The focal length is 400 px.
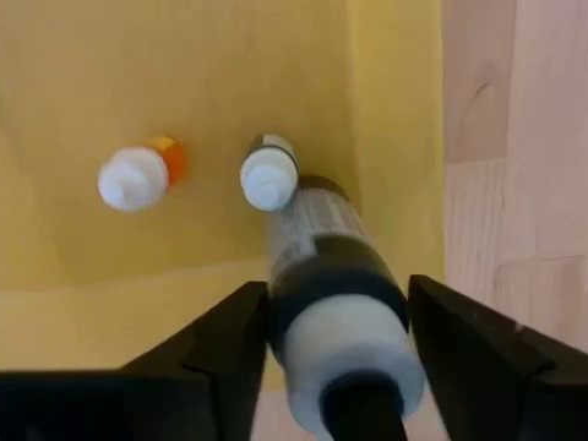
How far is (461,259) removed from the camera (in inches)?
6.78

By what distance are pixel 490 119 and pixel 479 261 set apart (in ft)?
0.20

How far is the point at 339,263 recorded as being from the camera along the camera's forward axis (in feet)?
0.29

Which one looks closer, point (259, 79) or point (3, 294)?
point (259, 79)

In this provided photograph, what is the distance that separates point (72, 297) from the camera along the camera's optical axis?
0.17m

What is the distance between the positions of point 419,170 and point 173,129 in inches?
3.75

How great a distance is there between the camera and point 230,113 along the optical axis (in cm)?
14.4

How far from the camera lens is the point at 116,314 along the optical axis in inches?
6.85

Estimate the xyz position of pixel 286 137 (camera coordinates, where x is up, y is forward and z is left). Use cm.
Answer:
(3.1, 14.9, 0.3)

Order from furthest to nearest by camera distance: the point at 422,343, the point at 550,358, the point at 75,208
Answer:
1. the point at 75,208
2. the point at 422,343
3. the point at 550,358

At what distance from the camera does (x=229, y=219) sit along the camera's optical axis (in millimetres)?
160

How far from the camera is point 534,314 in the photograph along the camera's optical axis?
18.6cm

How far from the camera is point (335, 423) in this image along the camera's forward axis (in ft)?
0.22

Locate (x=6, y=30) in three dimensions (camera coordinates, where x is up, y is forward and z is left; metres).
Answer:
(0.062, 0.131, 0.094)

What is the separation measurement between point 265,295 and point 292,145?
0.242ft

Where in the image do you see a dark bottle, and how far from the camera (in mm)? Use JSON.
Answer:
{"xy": [330, 265], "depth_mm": 88}

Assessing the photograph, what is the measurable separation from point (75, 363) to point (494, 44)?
0.22m

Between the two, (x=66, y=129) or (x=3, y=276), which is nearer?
(x=66, y=129)
